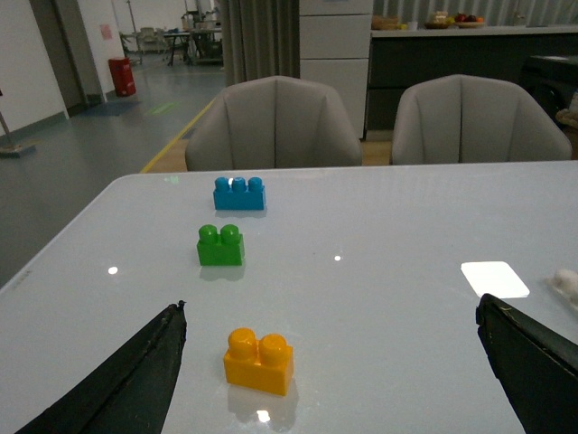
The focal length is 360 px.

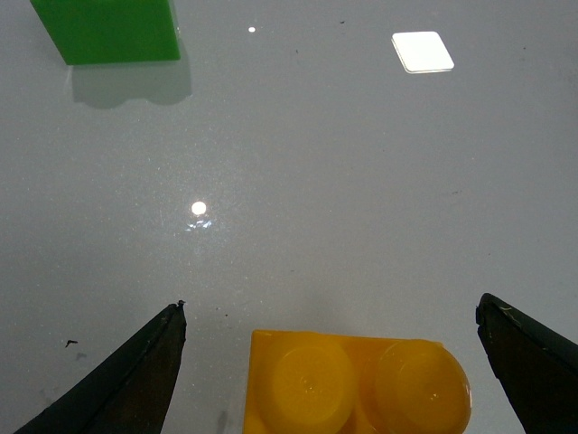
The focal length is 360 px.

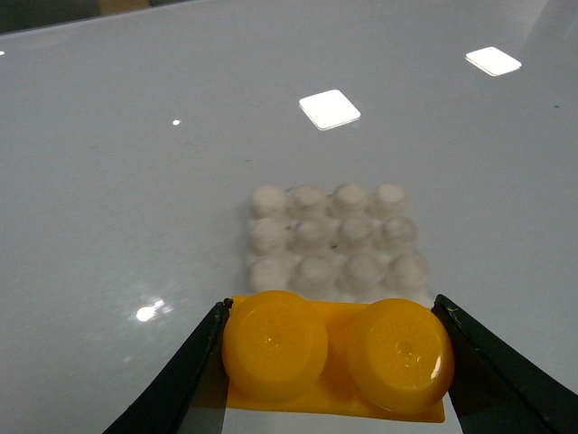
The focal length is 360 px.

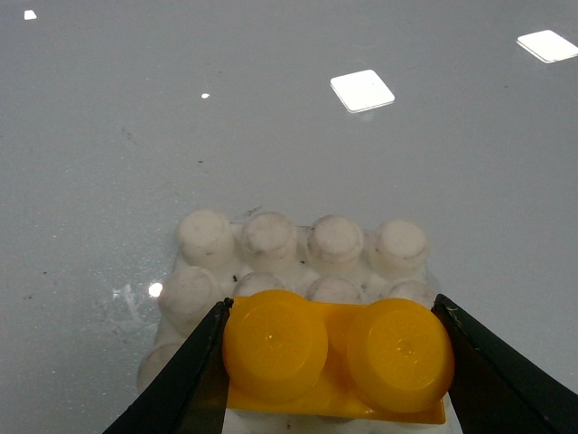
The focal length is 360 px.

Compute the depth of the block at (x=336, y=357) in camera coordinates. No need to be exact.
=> 0.09 meters
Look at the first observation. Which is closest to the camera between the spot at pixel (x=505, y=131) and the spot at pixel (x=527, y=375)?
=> The spot at pixel (x=527, y=375)
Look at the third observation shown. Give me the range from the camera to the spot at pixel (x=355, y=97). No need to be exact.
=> 0.41 meters
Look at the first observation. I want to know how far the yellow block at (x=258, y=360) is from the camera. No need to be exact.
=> 0.35 meters
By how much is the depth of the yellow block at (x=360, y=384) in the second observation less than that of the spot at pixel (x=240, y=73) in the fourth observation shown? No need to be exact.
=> 0.19 meters
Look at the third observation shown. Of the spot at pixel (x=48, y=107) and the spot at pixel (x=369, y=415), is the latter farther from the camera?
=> Nope
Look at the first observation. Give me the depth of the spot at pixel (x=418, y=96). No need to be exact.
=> 1.02 meters
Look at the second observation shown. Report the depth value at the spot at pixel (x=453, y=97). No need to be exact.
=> 0.23 meters
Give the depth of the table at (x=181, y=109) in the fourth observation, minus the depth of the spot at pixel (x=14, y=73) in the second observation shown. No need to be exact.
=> 0.06 meters
